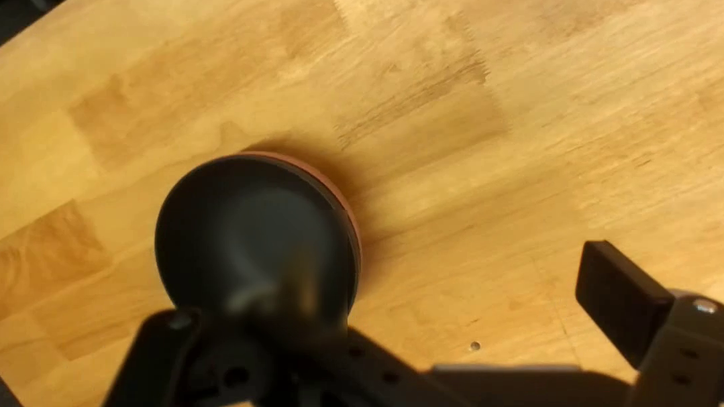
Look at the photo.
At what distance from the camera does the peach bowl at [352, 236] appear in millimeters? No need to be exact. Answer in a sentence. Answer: It's about 400 millimetres away.
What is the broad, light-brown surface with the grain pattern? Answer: A wooden tabletop
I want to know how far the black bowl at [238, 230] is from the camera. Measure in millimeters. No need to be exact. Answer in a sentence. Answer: The black bowl at [238, 230] sits about 454 millimetres away.
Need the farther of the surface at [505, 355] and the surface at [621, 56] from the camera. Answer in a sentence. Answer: The surface at [505, 355] is more distant.
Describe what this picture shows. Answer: A black bowl nested in a reddish-orange bowl sits on a wooden surface, with parts of a black gripper at the bottom and right.
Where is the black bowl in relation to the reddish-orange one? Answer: The black bowl is stacked inside the reddish-orange one.
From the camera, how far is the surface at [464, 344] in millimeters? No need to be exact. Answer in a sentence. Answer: Its depth is about 474 millimetres.
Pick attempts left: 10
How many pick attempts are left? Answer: There are 10 pick attempts left.
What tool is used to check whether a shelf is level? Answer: A spirit level
